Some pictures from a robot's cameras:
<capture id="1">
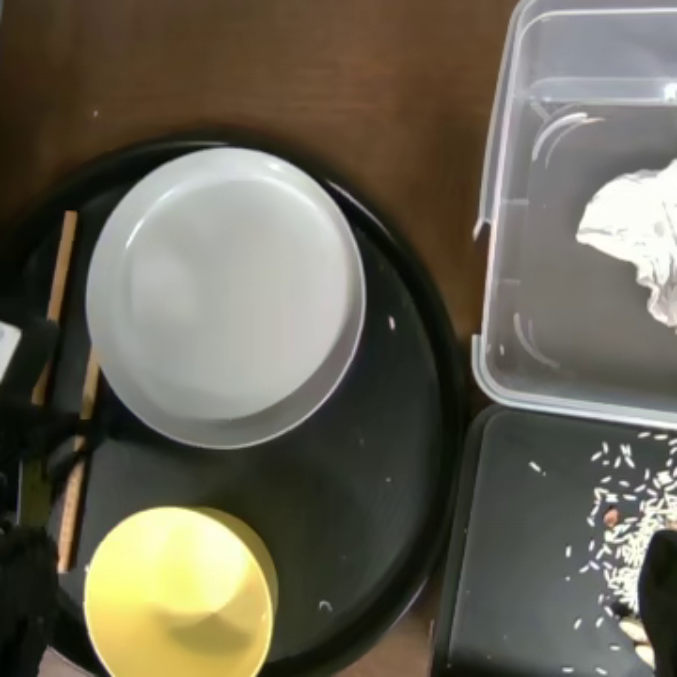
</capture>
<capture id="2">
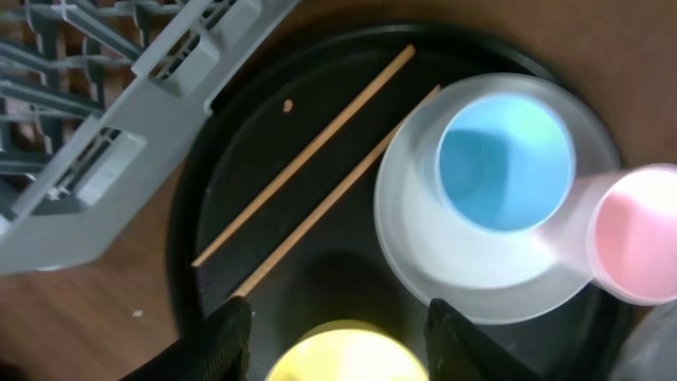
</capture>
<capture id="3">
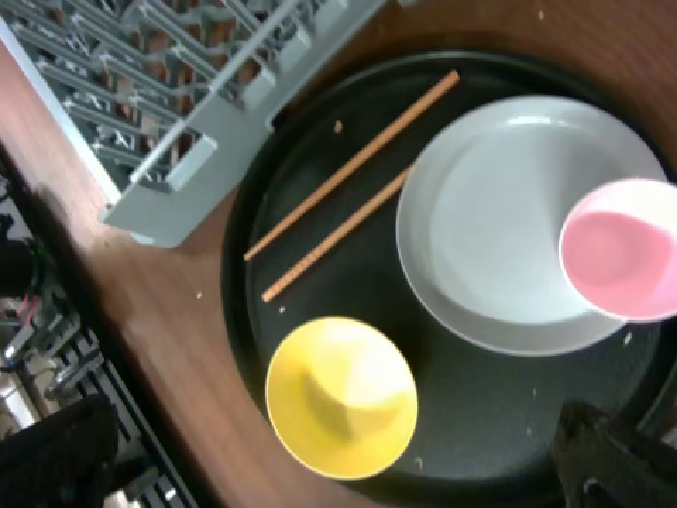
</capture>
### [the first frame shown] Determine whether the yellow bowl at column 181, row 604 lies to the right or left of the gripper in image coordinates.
left

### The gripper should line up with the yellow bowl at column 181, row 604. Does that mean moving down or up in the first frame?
down

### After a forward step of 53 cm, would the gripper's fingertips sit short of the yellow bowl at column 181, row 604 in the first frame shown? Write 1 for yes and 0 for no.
0

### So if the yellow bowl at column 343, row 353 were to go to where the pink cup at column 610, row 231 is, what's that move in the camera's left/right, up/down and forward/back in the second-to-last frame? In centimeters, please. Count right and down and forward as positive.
[14.9, -10.4, -7.6]

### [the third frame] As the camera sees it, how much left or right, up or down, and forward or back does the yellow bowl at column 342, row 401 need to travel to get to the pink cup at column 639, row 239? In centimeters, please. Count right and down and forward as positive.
[17.8, -13.5, -11.4]

